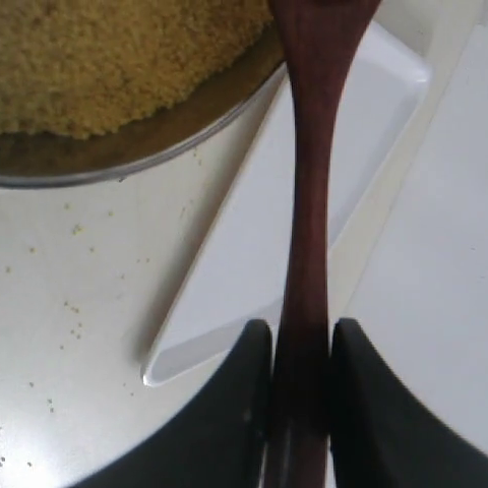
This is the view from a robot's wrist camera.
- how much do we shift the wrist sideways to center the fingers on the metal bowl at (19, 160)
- To be in line with the metal bowl at (19, 160), the fingertips should slide 54 mm left.
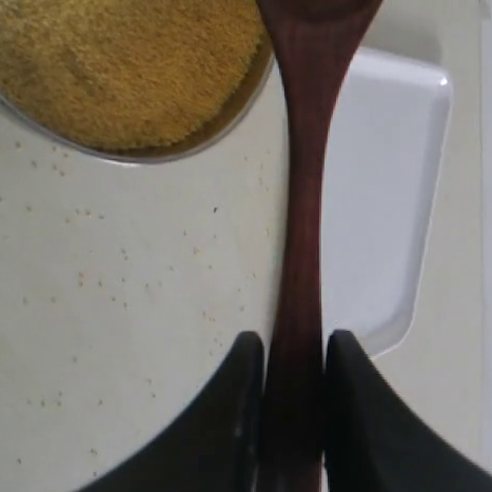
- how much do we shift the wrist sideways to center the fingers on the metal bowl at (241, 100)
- To be in line with the metal bowl at (241, 100), the fingertips should slide 22 mm left.
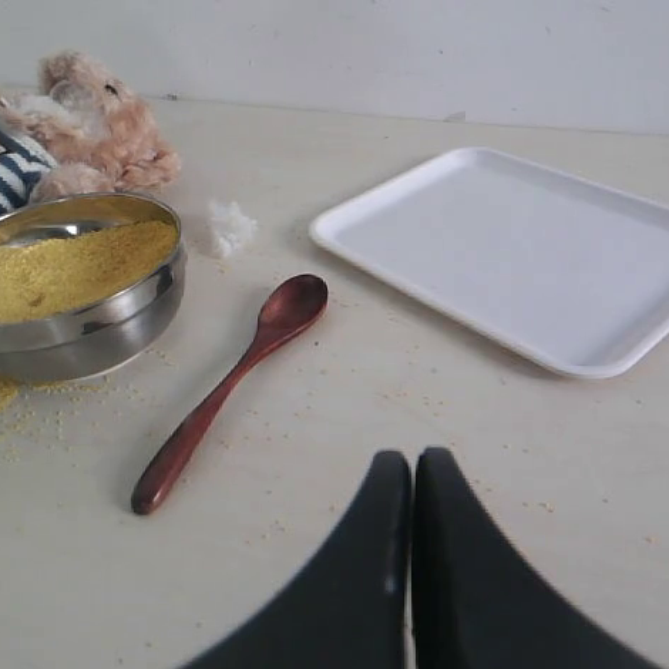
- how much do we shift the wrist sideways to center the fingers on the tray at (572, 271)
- To be in line with the tray at (572, 271), the fingertips should slide 108 mm right.
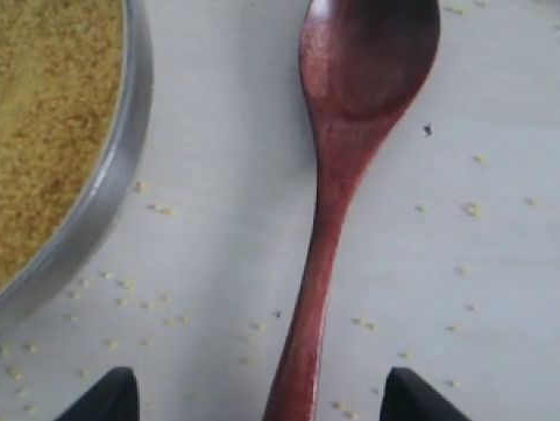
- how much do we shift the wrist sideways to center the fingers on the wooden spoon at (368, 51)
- To be in line with the wooden spoon at (368, 51), the fingertips should slide 33 mm right.
